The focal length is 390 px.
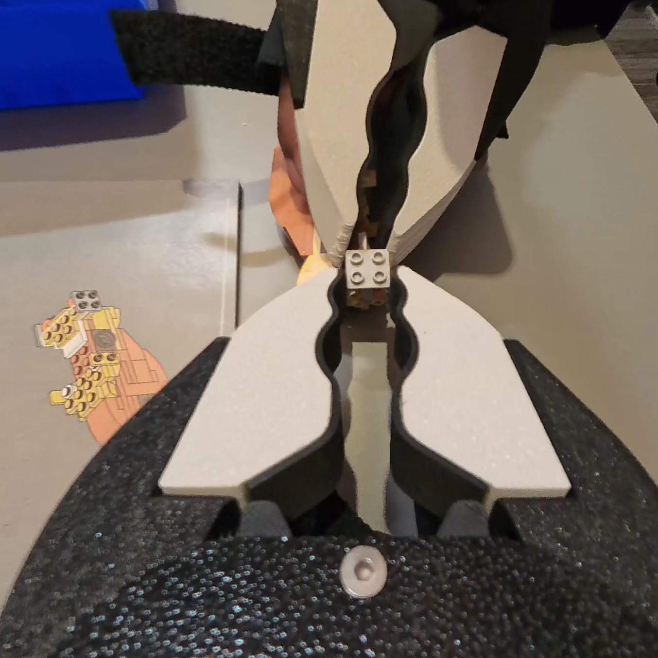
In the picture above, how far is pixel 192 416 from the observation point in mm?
79

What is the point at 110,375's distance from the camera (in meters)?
0.165

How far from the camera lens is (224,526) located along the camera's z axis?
0.213 feet

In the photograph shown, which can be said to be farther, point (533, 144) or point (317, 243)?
point (533, 144)

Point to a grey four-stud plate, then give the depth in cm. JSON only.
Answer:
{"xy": [368, 267], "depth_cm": 14.1}

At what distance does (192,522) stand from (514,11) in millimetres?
171

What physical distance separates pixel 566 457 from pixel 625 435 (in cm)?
12.9

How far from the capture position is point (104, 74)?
205 mm

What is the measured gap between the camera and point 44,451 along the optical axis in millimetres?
155

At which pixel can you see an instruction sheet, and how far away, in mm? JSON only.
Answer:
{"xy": [4, 343], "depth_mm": 169}

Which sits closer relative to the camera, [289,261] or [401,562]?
[401,562]

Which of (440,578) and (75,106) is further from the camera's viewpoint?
(75,106)

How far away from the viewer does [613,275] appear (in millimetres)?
185

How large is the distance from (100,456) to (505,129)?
0.246 meters

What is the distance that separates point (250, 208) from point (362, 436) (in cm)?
12.2

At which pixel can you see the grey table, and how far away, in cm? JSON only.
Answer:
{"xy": [559, 242], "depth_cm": 19.2}

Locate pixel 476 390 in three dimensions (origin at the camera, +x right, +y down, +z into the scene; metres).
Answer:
(0.031, 0.012, 0.078)

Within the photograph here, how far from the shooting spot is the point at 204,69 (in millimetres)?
146

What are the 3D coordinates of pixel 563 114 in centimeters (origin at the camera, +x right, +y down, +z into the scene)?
(15.0, -13.7, 22.6)

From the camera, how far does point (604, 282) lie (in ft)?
0.603
